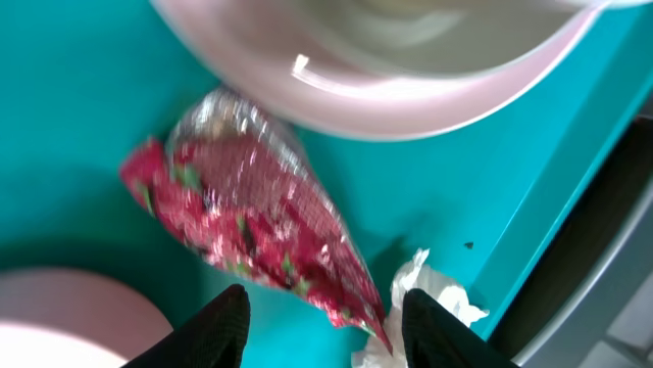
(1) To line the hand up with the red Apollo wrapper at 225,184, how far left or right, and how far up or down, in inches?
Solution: left 1.4; up 0.8
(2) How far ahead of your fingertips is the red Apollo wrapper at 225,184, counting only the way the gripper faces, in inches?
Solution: 1.3
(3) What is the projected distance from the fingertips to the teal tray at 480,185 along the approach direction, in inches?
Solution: 3.2
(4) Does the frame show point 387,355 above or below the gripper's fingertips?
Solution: Below.
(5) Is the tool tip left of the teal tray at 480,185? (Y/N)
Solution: Y.
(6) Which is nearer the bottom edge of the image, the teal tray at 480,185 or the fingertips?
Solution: The fingertips.
